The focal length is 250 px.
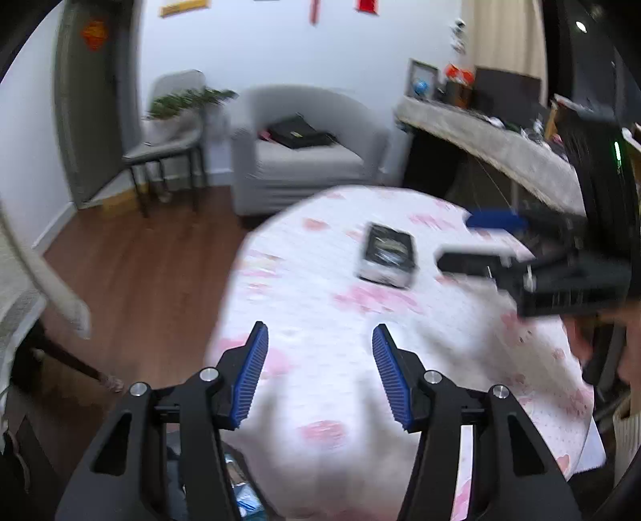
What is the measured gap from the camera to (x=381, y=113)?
140.4 cm

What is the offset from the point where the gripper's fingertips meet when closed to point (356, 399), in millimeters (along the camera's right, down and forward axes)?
(26, 57, 19)

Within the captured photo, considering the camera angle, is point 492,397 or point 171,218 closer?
point 492,397

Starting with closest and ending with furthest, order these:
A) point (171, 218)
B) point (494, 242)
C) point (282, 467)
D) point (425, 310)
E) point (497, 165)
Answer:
point (282, 467), point (425, 310), point (494, 242), point (497, 165), point (171, 218)

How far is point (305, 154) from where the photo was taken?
3.312ft

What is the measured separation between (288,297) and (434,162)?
5.199 feet

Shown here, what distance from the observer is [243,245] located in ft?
3.510

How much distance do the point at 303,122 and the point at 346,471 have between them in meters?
1.417

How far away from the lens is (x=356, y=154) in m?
1.075

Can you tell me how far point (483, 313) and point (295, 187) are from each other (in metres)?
0.925

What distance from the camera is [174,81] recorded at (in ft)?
3.078

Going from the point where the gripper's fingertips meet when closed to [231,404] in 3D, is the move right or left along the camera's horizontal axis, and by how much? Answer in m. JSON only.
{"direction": "left", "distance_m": 0.027}

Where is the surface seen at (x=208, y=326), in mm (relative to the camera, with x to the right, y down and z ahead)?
(-368, 202, 749)

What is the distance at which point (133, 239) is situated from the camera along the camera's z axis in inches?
40.89

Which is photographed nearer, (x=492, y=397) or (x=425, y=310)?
(x=492, y=397)

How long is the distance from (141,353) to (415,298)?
32.82 inches

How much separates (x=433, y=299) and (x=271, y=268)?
163mm

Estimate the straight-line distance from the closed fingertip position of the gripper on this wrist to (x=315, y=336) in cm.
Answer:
6.0

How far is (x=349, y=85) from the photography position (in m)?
1.247

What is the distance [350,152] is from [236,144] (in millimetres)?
551

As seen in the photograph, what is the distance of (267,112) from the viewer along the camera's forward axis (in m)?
1.158

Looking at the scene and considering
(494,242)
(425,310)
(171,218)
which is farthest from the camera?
(171,218)

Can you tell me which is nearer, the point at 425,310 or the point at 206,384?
the point at 206,384

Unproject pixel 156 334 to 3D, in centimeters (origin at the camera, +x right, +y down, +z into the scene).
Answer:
(-55.7, 23.7, 68.6)

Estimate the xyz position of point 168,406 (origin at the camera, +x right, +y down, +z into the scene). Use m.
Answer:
(-0.051, 0.048, 0.062)

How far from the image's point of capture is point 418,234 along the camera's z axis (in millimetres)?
312

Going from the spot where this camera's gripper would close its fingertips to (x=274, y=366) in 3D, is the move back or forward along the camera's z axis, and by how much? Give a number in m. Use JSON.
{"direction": "forward", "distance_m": 0.033}
